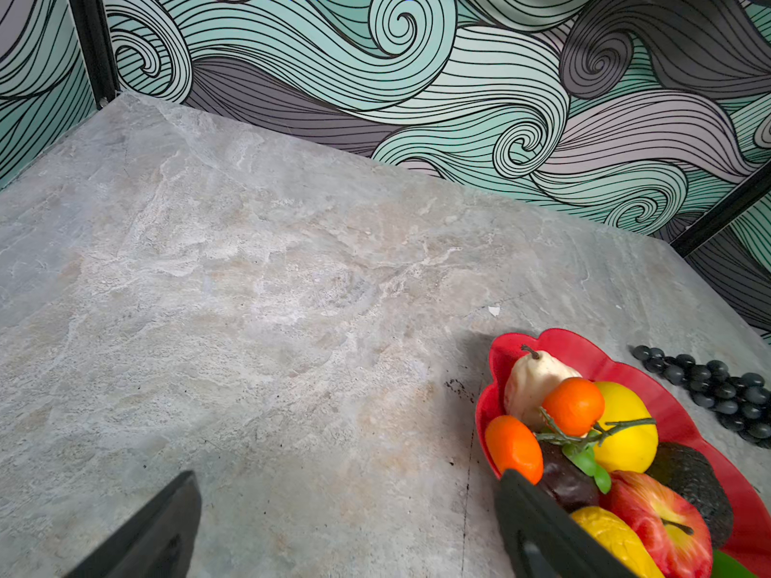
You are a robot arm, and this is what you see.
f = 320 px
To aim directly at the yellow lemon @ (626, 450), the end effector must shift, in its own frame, down.
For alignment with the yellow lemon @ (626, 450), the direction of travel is right.
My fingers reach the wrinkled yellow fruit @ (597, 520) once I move 15.6 centimeters to the right, 11.8 centimeters down and 5.8 centimeters forward.
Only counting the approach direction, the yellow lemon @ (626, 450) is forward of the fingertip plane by 12.2 centimeters.
